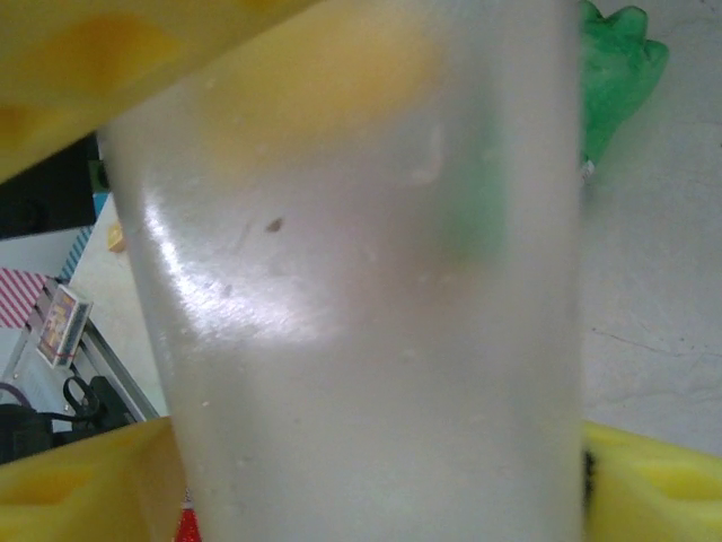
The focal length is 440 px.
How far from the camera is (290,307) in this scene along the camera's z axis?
2.46 inches

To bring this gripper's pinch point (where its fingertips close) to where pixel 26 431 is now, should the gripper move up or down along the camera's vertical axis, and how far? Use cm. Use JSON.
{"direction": "down", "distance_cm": 9.1}

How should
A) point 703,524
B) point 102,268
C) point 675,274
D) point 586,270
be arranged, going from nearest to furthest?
point 703,524, point 675,274, point 586,270, point 102,268

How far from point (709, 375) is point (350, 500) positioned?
21.9cm

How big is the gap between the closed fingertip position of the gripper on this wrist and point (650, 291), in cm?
20.2

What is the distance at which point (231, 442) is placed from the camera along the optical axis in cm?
6.9

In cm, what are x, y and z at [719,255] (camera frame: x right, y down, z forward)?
(17.7, -0.8, 21.4)

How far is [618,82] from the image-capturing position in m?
0.210

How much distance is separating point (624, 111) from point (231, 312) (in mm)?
231

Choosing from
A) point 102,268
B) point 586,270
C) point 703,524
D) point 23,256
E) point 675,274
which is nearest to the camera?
point 703,524

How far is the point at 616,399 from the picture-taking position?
225 mm

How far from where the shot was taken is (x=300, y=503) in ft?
0.223

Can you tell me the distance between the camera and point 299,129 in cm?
5.9

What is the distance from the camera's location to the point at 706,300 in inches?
8.38

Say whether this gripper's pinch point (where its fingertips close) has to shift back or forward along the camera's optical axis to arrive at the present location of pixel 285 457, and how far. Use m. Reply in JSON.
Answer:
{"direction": "back", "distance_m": 0.026}

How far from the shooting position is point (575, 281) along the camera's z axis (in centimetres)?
24.2

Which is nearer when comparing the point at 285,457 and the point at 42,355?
the point at 285,457

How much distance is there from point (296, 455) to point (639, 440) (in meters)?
0.060

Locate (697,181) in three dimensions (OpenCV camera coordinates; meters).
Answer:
(0.175, -0.047, 0.224)

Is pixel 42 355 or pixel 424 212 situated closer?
pixel 424 212

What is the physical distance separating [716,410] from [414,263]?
222 mm

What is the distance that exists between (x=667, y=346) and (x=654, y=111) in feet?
0.419

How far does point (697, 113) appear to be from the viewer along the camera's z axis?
0.756 ft

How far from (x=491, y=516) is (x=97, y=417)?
50.0 centimetres

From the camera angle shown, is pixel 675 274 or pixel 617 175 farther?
pixel 617 175

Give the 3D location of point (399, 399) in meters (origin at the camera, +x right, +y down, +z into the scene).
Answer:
(0.006, 0.018, 0.065)

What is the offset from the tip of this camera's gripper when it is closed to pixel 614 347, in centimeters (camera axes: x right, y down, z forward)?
(13.4, 0.4, 13.7)
